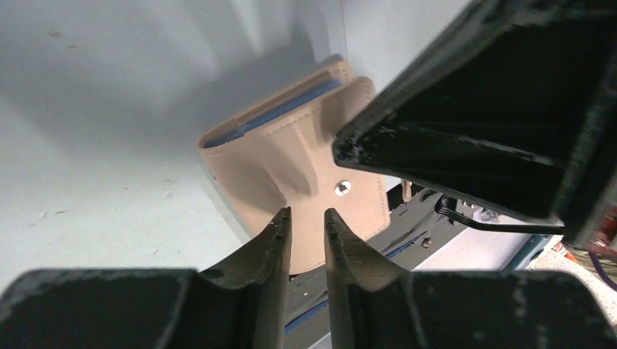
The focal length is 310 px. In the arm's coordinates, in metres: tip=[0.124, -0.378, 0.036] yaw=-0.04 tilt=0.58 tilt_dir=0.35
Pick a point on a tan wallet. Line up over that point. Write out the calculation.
Tan wallet: pixel (275, 171)
Spot straight below the gripper: (300, 207)
Offset right in the picture: about -0.011 m
Offset up in the picture: about 0.026 m
Picture right, in the arm's axes = (cos(yaw), sin(yaw)) = (cos(-0.04), sin(-0.04)) = (0.999, -0.040)
Picture up, in the arm's axes = (-sin(yaw), cos(yaw)) = (0.040, 0.999)
Move = offset right * picture right + offset up * picture up = -0.011 * (0.999, -0.040) + 0.026 * (0.040, 0.999) = (-0.010, 0.026) m
Goal = tip + move = (0.124, -0.378) + (-0.010, 0.026) = (0.114, -0.352) m
Length of the move = sqrt((-0.010)^2 + 0.026^2) = 0.028 m
Lined up before the move (within 0.02 m)? 0.028 >= 0.02, so no
